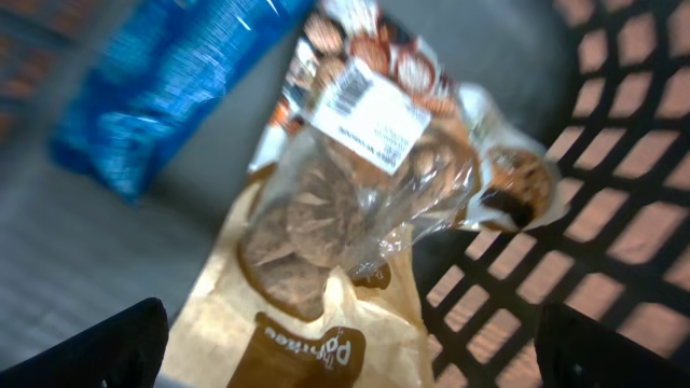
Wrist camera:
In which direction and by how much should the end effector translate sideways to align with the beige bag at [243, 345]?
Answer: left: 2 inches
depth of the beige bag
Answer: ~7 inches
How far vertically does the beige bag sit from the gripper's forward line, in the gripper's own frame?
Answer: down: 3 inches
